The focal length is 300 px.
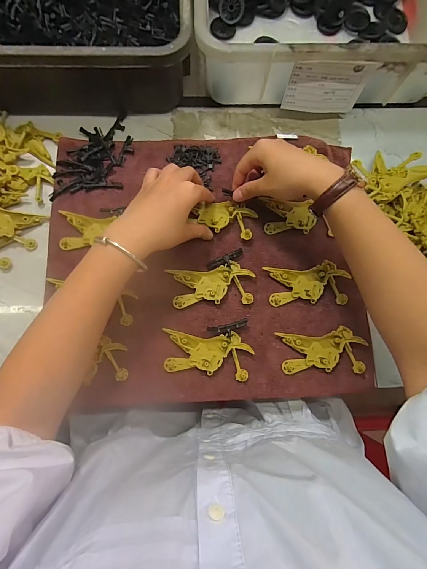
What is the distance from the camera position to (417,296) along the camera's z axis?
258mm

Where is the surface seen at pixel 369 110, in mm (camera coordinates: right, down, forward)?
(231, -257, 441)

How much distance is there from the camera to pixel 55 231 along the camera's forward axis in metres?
0.375

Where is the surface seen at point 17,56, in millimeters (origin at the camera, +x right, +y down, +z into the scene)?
(-208, -242, 316)

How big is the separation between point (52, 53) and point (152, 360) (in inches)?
13.86

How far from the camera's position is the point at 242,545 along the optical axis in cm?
18.0

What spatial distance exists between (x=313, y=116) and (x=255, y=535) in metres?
0.490

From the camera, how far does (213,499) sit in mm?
207

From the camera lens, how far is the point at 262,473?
0.230 m

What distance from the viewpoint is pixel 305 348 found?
358 millimetres

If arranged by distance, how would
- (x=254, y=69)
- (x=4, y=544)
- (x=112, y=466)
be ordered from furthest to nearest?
(x=254, y=69)
(x=112, y=466)
(x=4, y=544)

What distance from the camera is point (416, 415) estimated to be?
8.78 inches

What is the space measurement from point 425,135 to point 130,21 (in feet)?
1.519

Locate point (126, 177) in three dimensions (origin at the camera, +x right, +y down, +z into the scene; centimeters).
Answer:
(-11.4, -14.1, 39.4)

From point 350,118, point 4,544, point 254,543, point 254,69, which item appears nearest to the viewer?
point 4,544

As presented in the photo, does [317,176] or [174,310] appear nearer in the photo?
[317,176]

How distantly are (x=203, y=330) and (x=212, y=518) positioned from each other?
192 millimetres

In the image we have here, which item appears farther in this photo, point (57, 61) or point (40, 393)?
point (57, 61)

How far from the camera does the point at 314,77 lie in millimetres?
376

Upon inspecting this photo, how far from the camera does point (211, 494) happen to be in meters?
0.210

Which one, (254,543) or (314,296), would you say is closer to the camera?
(254,543)

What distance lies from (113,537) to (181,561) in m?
0.044

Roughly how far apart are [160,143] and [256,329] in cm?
27.9
